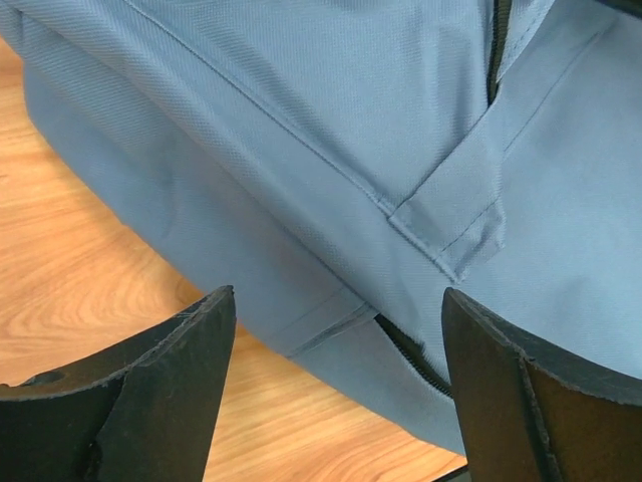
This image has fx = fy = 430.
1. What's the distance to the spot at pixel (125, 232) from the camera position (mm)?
256mm
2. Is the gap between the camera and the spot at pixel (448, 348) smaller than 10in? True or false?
True
